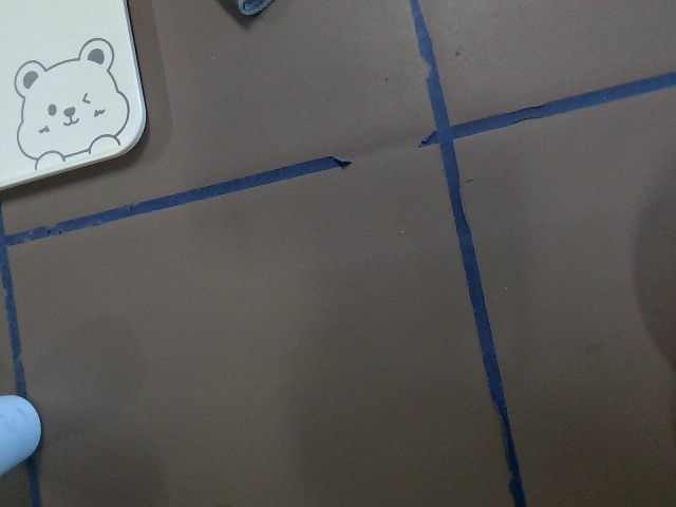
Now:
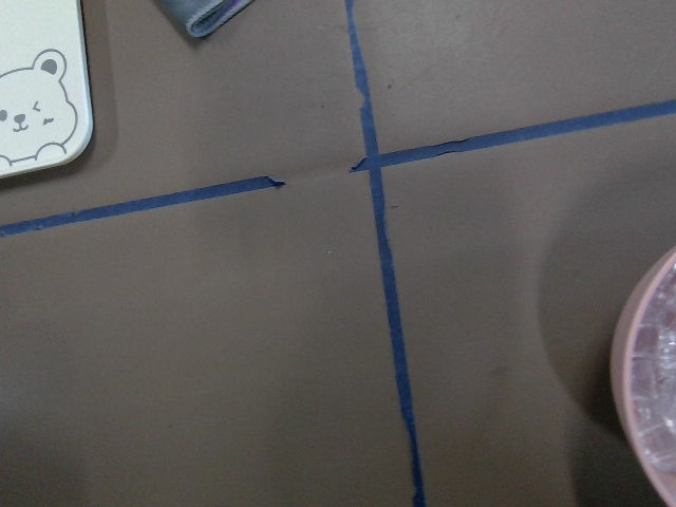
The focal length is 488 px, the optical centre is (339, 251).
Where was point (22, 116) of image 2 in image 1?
[72, 109]
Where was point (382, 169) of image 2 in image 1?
[455, 141]
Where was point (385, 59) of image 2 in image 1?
[451, 24]
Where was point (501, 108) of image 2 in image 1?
[581, 68]
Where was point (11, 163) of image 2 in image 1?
[64, 158]
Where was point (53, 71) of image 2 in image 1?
[100, 61]
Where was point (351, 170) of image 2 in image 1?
[420, 145]
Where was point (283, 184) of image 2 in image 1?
[349, 163]
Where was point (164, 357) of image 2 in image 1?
[235, 349]
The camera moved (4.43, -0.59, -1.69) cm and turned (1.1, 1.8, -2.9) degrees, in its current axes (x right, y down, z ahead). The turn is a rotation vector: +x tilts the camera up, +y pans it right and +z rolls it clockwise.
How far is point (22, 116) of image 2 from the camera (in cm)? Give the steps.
Same point in image 1: (72, 109)
Lens distortion: small
Without the rotation = (72, 109) rotated by (-1.1, -1.8, 2.9) degrees = (61, 103)
Shift in x = 61 - 22 = 39 px
Pixels from centre = 61 - 339 = -278 px
Depth = (focal length · move right - pixels from centre · move ahead) / shift = (488 · 4.43 - (-278) · (-1.69)) / 39 = (2161.84 - 469.82) / 39 = 1692.02 / 39 = 43.4 cm
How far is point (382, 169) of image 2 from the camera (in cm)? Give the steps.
Same point in image 1: (455, 141)
Lens distortion: small
Without the rotation = (455, 141) rotated by (-1.1, -1.8, 2.9) degrees = (444, 157)
Shift in x = 444 - 382 = 62 px
Pixels from centre = 444 - 339 = 105 px
Depth = (focal length · move right - pixels from centre · move ahead) / shift = (488 · 4.43 - 105 · (-1.69)) / 62 = (2161.84 - (-177.45)) / 62 = 2339.29 / 62 = 37.7 cm
